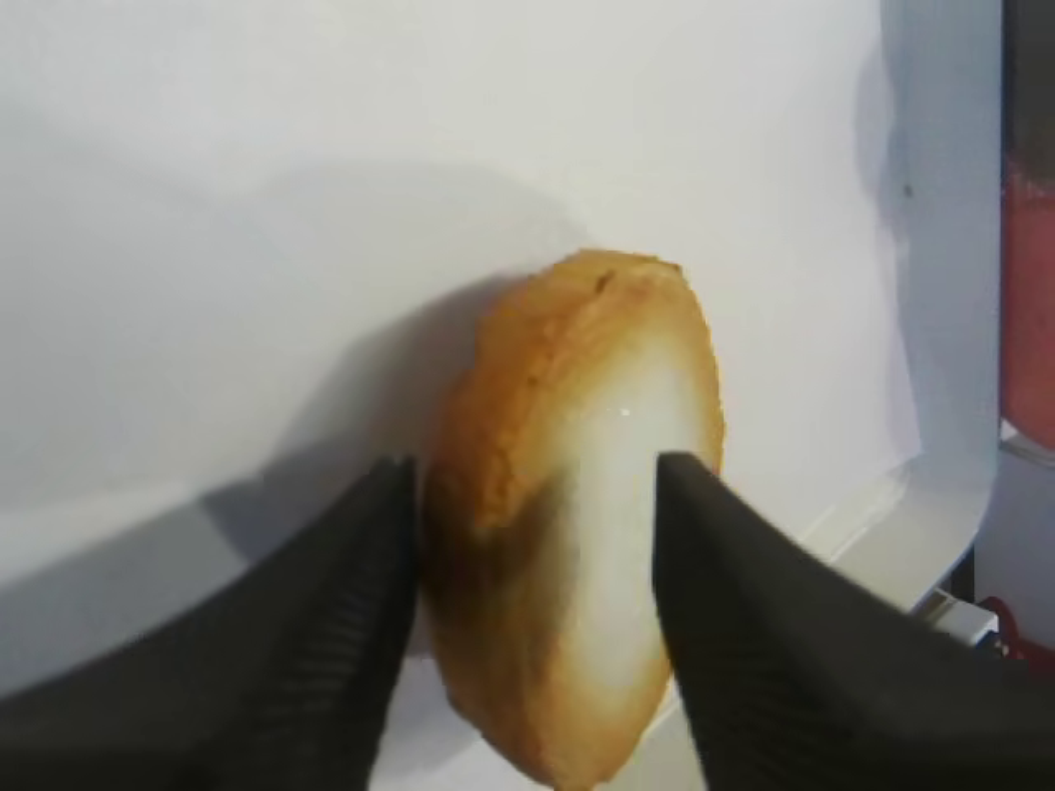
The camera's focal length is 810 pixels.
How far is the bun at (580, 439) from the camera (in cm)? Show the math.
Actual span ≈ 8.3 cm
Opposite edges: (505, 756), (625, 253)
Apparent span = √((625 − 505)² + (756 − 253)²) = 517 px
Distance = focal length × actual span / apparent span = 810 × 8.3 / 517 = 13.0 cm
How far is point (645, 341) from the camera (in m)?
0.134
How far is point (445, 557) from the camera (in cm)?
12.1
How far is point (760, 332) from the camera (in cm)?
21.6
